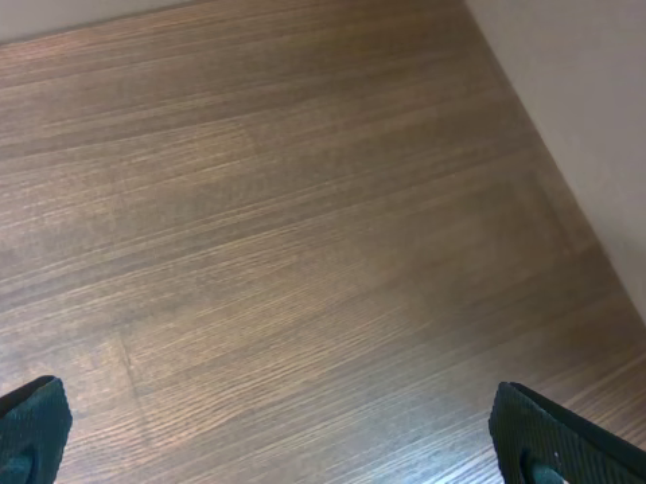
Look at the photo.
Input: In terms of depth, which comes first from the camera: pixel [557, 346] or pixel [24, 258]?
Output: pixel [24, 258]
Input: I'm trying to tell which is farther from the camera, pixel [28, 347] or pixel [469, 456].
Output: pixel [469, 456]
Input: Pixel [242, 430] is how far from the camera (centimetres)?
Output: 34.8 cm
Input: the camera and pixel [576, 155] more than 30 cm apart? Write 1 for yes and 0 for no.
Output: 1
Input: Between pixel [557, 346] and pixel [456, 451], how far is it (centimetres)?
Output: 15.0 cm
Input: distance from pixel [469, 456] to pixel [576, 155] (centimetres)?
Output: 32.8 cm
Input: Where along the depth axis is pixel [456, 451], counting from the camera (centimetres)?
Output: 39.5 cm
